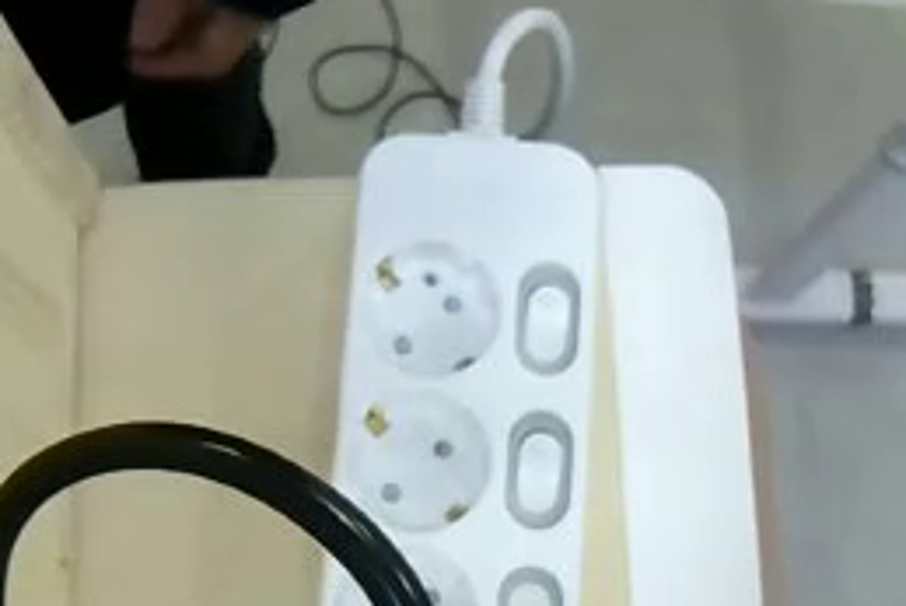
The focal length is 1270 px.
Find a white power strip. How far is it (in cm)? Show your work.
Location: (470, 338)
Edge pixels: (340, 421), (584, 437)
Size in the image = sqrt((584 - 340)**2 + (437 - 421)**2) = 245 px
True size ~ 6.5 cm
Depth = focal length * true size / size in the image = 1270 * 6.5 / 245 = 33.7 cm
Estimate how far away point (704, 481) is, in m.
0.371
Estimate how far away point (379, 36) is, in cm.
139.1
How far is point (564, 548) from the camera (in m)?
0.331
